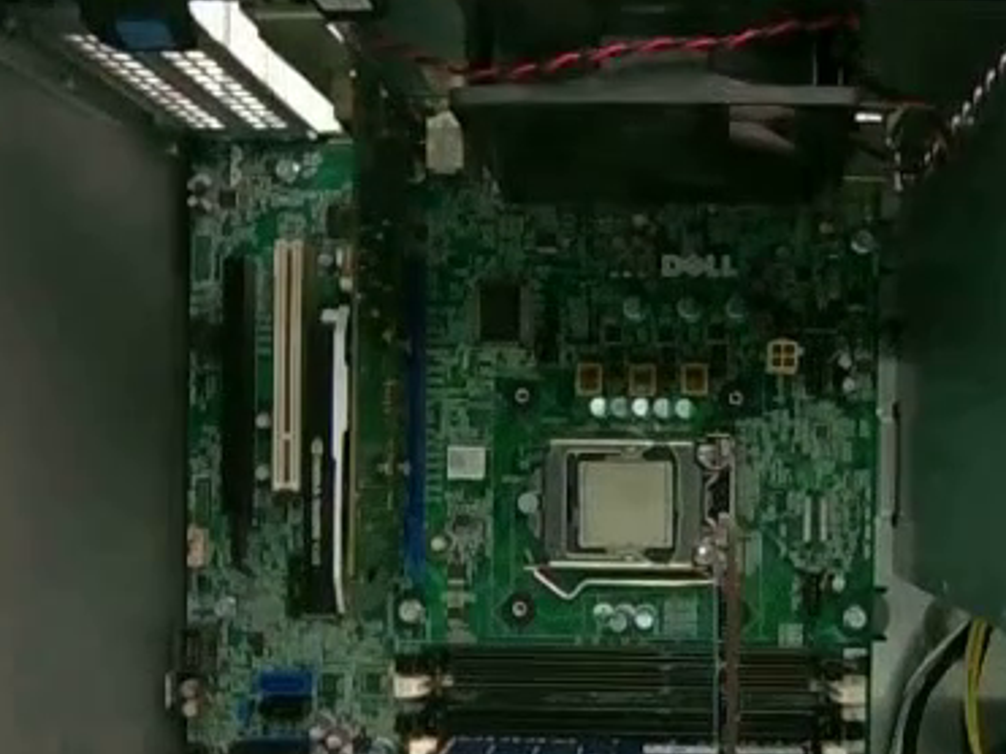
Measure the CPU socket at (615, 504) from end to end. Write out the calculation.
Actual size ≈ 5.5 cm
Edge pixels: (546, 502), (704, 507)
Size in the image = √((704 − 546)² + (507 − 502)²) = 158 px
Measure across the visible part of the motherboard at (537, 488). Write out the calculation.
Actual size ≈ 24.1 cm
Edge pixels: (191, 479), (874, 498)
Size in the image = √((874 − 191)² + (498 − 479)²) = 683 px
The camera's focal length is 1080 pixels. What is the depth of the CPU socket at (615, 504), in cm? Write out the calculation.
Distance = focal length × actual size ÷ size in the image = 1080 × 5.5 ÷ 158 = 37.6 cm
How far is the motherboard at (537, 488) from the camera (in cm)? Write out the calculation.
Distance = focal length × actual size ÷ size in the image = 1080 × 24.1 ÷ 683 = 38.1 cm
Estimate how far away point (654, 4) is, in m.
0.228
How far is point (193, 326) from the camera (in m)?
0.377
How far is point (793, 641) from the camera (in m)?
0.379
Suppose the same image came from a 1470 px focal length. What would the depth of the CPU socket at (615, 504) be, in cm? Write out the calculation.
Distance = focal length × actual size ÷ size in the image = 1470 × 5.5 ÷ 158 = 51.2 cm
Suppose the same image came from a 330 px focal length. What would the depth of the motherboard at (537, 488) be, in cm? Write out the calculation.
Distance = focal length × actual size ÷ size in the image = 330 × 24.1 ÷ 683 = 11.6 cm
